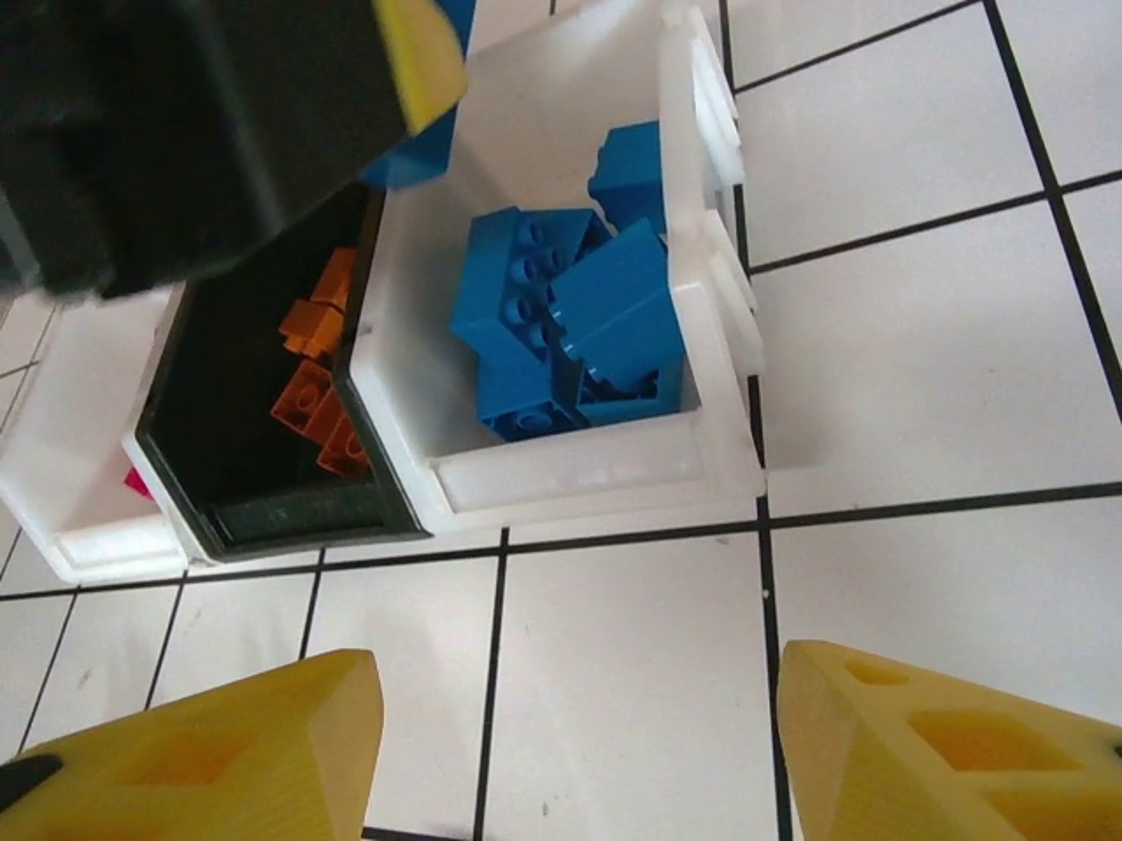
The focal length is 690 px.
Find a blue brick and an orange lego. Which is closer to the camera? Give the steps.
Blue brick: pixel (609, 302), depth: about 21.5 cm
Orange lego: pixel (333, 288), depth: about 33.6 cm
Comparison: 21.5 < 33.6
Closer to the camera: blue brick
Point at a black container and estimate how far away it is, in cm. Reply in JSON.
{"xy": [242, 477], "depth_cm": 31.4}
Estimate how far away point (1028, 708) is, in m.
0.069
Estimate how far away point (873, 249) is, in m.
0.243
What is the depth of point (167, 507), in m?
0.297
